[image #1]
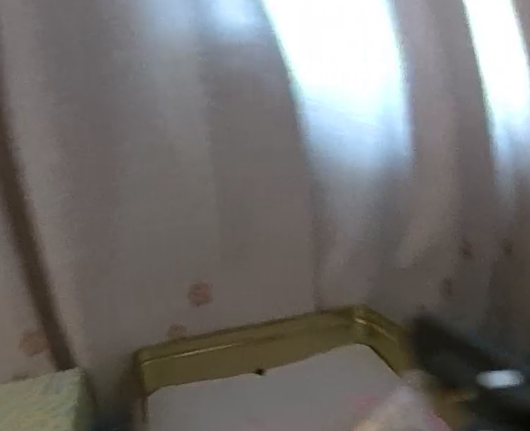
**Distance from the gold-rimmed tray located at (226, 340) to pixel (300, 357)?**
Approximately 6.9 cm.

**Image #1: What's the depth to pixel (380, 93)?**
Approximately 31.9 cm.

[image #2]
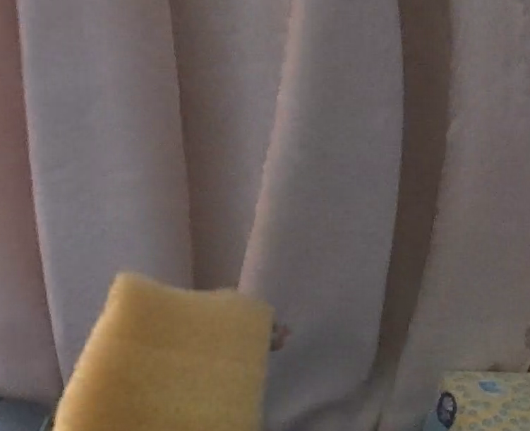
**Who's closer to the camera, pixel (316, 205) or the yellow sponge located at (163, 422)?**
The yellow sponge located at (163, 422).

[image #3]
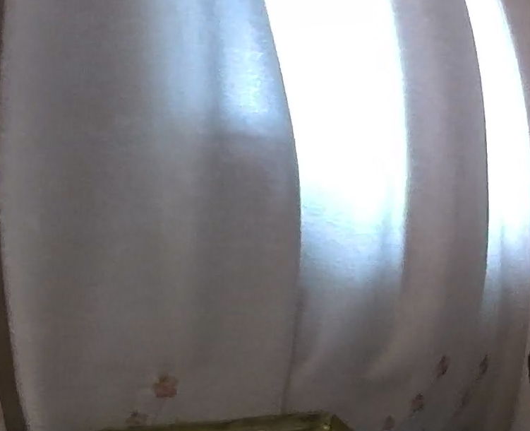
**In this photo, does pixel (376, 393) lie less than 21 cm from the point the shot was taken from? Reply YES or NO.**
NO.

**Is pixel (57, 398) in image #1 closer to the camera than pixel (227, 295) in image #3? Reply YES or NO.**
YES.

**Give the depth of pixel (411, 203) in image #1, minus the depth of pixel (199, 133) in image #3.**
7.4 cm.

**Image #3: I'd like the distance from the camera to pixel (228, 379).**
Approximately 29.6 cm.

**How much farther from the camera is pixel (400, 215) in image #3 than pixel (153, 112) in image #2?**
14.9 cm.

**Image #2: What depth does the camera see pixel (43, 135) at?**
Approximately 16.5 cm.

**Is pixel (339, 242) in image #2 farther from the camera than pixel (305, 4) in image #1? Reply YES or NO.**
NO.

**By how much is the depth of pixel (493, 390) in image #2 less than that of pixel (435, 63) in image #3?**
12.0 cm.

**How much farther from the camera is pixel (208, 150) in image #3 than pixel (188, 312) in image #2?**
17.7 cm.

